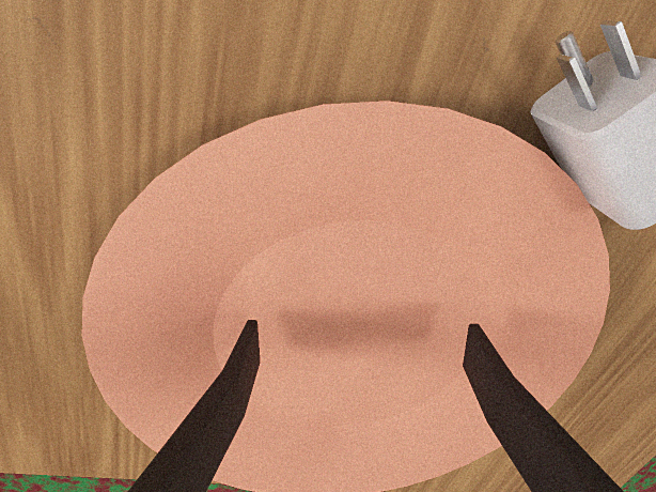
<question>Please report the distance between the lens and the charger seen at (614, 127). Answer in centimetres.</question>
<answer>That's 10.6 centimetres.</answer>
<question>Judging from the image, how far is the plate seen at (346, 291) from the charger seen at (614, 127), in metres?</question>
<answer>roughly 0.105 metres</answer>
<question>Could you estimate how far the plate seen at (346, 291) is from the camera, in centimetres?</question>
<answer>I'd say 16.9 centimetres.</answer>
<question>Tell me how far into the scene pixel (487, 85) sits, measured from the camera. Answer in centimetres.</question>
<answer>13.3 centimetres, roughly.</answer>
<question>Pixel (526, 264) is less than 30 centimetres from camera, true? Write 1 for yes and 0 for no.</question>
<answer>1</answer>
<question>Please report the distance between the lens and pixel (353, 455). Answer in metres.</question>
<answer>I'd estimate 0.219 metres.</answer>
